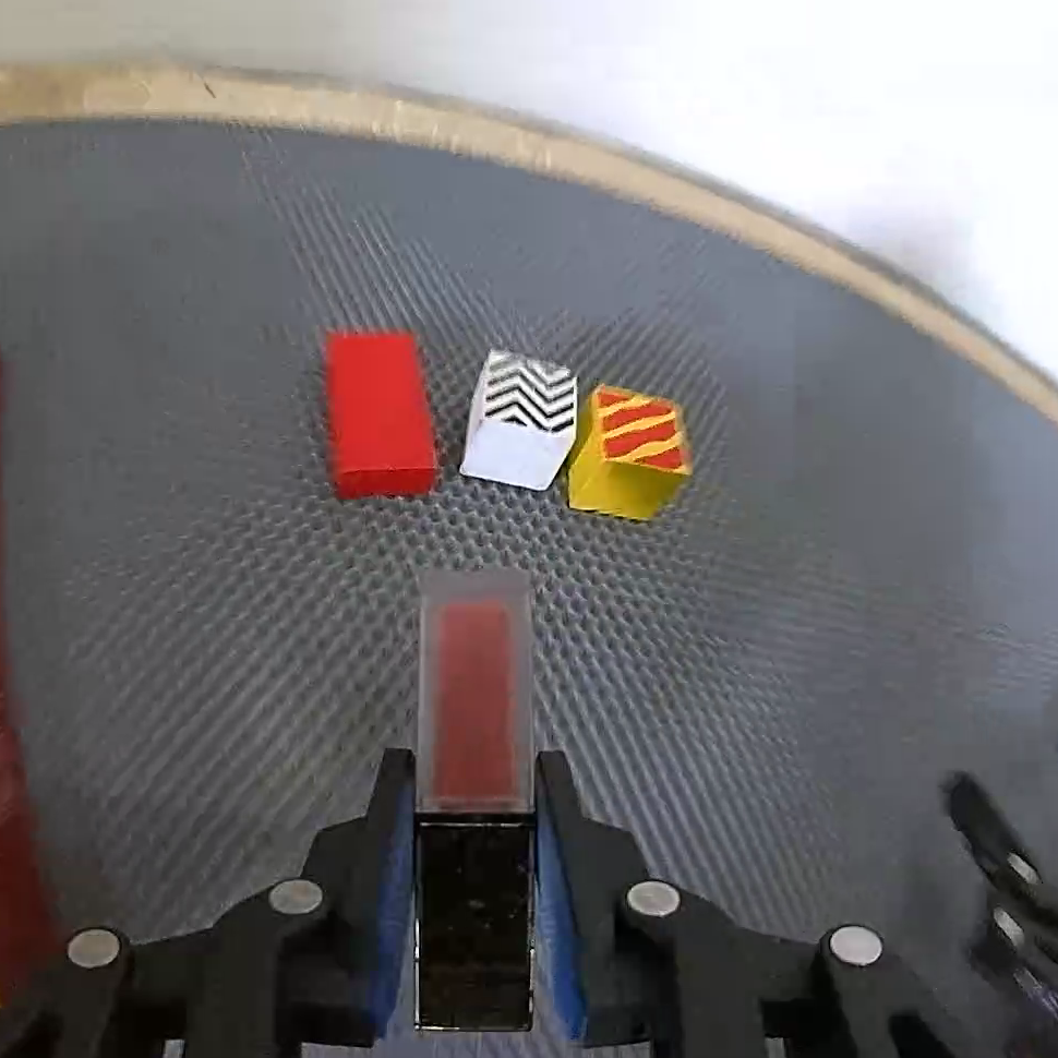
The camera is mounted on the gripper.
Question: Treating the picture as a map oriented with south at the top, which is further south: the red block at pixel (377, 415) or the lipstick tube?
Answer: The red block

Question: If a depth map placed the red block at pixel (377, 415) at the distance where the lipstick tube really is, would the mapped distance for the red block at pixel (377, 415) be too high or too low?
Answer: Too low

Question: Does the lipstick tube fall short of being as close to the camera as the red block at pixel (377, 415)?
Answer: No

